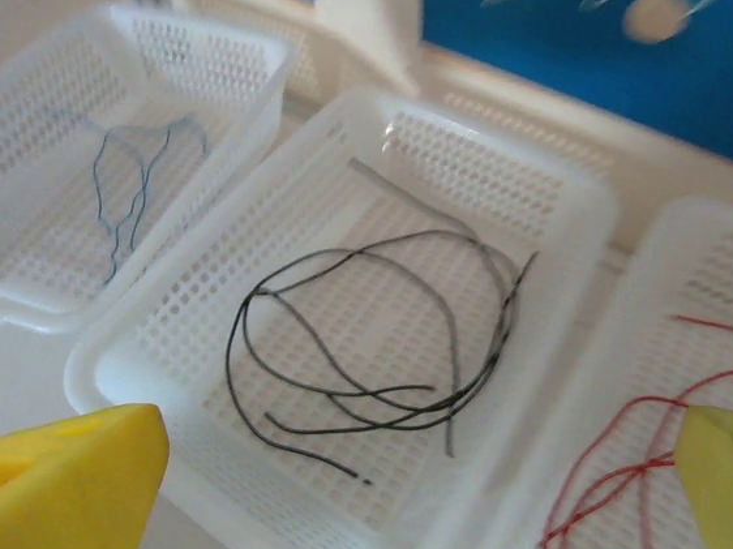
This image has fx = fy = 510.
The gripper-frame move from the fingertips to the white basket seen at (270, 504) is 9 cm left, 21 cm down and 14 cm forward.
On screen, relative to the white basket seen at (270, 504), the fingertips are higher.
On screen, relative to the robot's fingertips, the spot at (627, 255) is higher.
